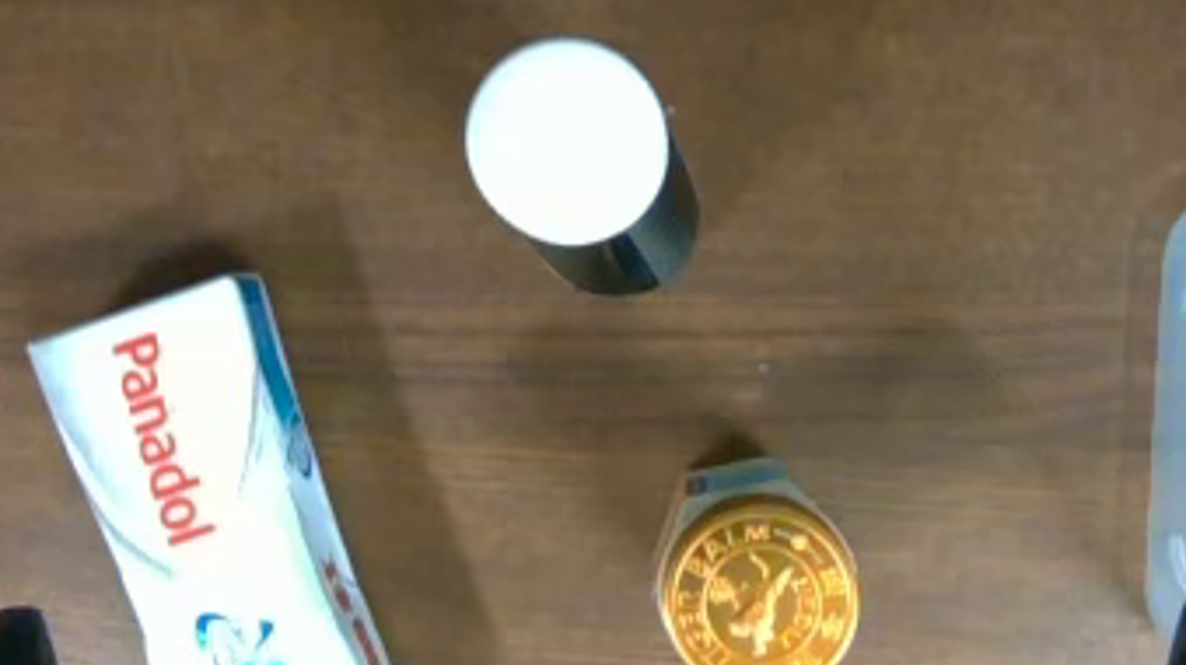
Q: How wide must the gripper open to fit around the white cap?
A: Just about 3.0 centimeters.
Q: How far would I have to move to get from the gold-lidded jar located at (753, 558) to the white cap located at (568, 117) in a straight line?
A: Close to 10.4 centimeters.
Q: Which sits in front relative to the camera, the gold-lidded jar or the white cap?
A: The white cap is nearer.
